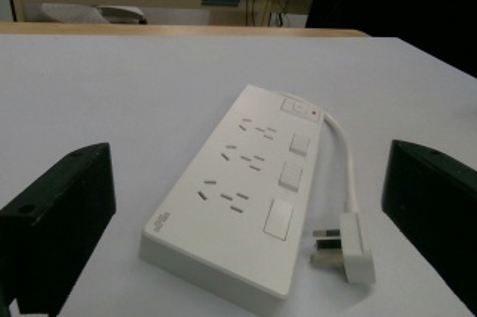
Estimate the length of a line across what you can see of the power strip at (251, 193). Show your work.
Actual size: about 8.3 cm
Opposite edges: (190, 164), (303, 218)
Apparent size = sqrt((303 - 190)^2 + (218 - 164)^2) = 125 px
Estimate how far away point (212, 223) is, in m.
0.191
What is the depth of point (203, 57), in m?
0.436
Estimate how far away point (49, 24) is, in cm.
48.2
